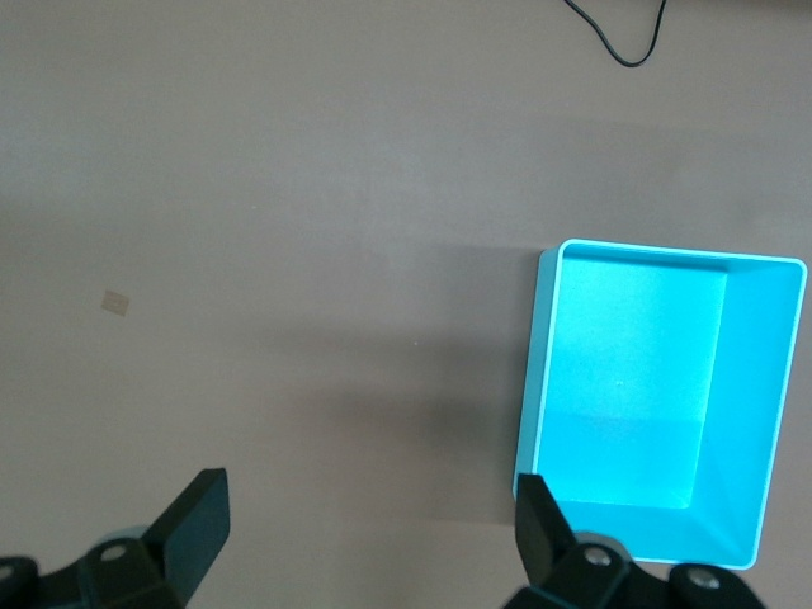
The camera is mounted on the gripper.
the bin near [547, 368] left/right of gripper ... right
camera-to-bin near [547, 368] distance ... 48.5 centimetres
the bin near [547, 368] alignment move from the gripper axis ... right by 15.1 centimetres, down by 3.9 centimetres
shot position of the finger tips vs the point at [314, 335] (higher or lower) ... lower
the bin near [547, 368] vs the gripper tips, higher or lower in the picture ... higher
